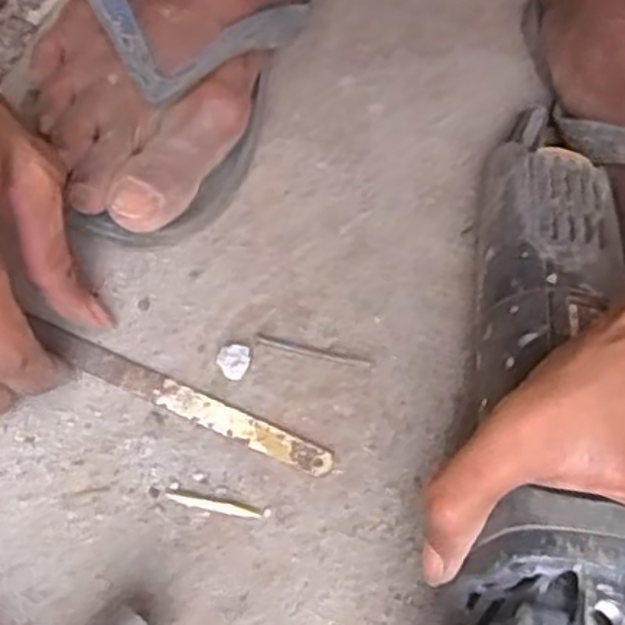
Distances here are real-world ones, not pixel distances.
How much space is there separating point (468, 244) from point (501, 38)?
5.79 inches

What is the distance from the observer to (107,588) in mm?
307

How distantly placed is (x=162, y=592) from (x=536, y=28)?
0.351 meters

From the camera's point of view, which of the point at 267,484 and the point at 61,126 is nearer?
the point at 267,484

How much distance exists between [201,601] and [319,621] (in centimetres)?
4.3

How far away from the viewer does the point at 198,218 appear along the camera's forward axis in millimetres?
403

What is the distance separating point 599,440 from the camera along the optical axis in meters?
0.249

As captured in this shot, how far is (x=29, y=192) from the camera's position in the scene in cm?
32.7

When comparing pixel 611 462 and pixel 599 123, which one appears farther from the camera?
pixel 599 123

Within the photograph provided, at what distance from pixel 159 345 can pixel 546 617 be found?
0.637 ft

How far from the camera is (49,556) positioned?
31.2 cm

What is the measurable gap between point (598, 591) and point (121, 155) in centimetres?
26.3

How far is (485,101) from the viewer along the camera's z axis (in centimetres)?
46.3

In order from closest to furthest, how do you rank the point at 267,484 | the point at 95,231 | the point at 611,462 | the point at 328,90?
the point at 611,462 → the point at 267,484 → the point at 95,231 → the point at 328,90

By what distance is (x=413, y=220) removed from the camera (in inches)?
16.45

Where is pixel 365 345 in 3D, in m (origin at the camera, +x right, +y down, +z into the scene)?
(0.023, 0.015, 0.375)

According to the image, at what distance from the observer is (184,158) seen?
0.386 meters

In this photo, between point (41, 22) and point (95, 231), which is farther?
point (41, 22)

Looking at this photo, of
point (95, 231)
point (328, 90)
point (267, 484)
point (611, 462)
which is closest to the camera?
point (611, 462)

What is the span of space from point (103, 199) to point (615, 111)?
23.0 cm

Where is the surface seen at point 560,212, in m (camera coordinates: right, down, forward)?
(0.098, -0.039, 0.352)

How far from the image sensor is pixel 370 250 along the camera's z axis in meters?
0.404

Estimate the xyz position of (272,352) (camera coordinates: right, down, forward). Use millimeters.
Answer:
(-17, 18, 371)
